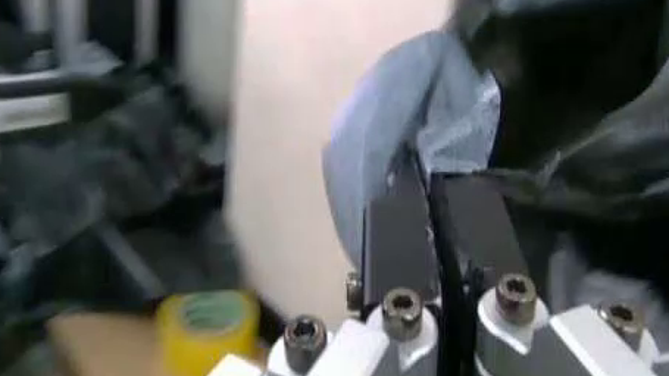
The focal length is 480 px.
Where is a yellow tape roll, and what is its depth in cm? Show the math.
Location: (187, 341)
Opposite edges: (160, 343), (257, 331)
Apparent size = sqrt((257 - 160)**2 + (343 - 331)**2) = 98 px
Actual size ~ 11.9 cm
Distance from the camera = focal length * actual size / apparent size = 480 * 11.9 / 98 = 58.3 cm
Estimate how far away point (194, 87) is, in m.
1.125
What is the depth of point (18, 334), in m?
0.552
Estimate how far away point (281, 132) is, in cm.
71.4
